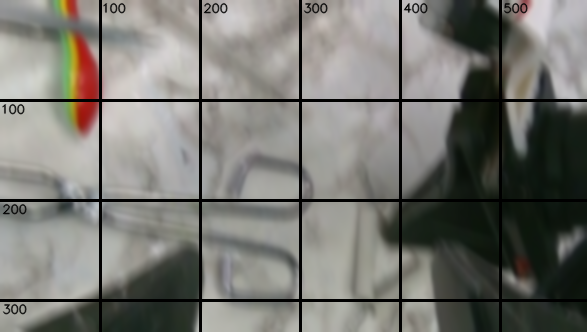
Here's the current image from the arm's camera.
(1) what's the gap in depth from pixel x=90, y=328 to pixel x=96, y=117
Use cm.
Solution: 16.2 cm
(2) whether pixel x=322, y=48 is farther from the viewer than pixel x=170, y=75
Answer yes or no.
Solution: yes
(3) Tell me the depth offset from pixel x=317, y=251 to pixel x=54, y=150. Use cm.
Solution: -6.6 cm
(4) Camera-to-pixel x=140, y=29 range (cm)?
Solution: 26.4 cm
